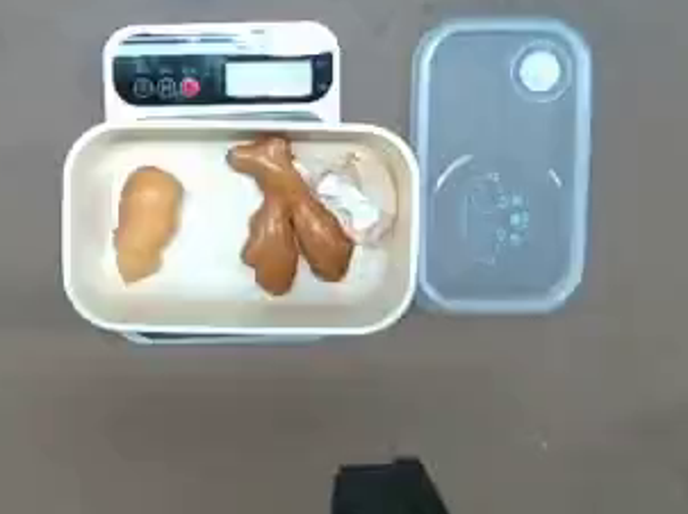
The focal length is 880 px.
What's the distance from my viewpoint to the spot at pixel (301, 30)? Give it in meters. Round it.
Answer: About 0.55 meters from the camera.
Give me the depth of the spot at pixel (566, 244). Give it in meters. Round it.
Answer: 0.62 meters.
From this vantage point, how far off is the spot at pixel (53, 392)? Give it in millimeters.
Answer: The camera is 581 millimeters from the spot at pixel (53, 392).
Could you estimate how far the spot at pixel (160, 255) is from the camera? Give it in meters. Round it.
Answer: About 0.53 meters from the camera.
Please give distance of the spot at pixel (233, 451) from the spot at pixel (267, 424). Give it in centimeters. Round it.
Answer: Just about 3 centimeters.
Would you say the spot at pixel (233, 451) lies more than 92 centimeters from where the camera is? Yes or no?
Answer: no
